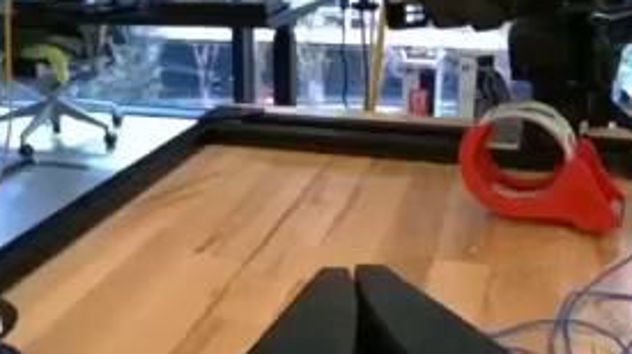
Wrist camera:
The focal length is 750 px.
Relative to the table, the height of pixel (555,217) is 0 centimetres.
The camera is 24 centimetres above the table.
